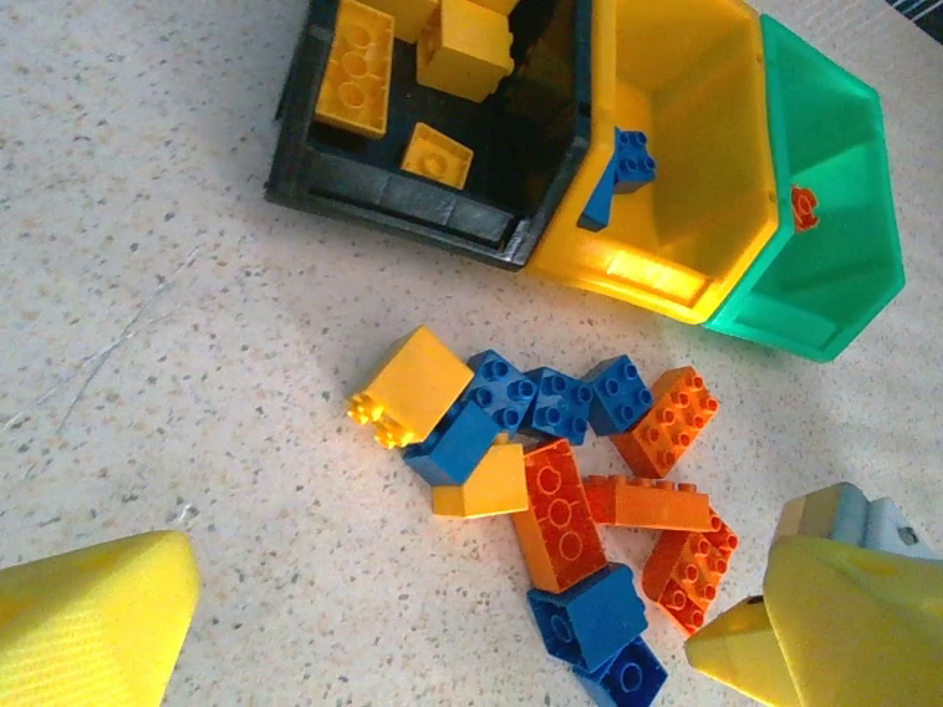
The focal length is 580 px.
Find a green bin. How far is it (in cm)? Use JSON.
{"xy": [833, 295], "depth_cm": 37.5}
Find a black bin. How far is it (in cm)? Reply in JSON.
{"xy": [398, 199], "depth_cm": 24.0}
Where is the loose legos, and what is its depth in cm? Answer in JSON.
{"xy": [560, 457], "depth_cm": 27.3}
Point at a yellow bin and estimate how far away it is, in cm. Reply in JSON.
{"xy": [663, 273], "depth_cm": 29.8}
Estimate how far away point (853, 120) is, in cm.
38.1
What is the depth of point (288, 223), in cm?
25.5
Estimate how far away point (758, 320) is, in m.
0.336
